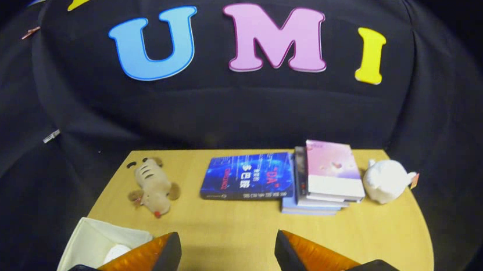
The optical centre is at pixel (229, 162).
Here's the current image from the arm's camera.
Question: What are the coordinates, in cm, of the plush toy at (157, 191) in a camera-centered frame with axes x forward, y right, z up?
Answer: [56.4, -22.4, -10.6]

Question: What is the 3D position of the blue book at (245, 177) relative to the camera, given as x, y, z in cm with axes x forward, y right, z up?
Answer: [57.6, 5.0, -5.1]

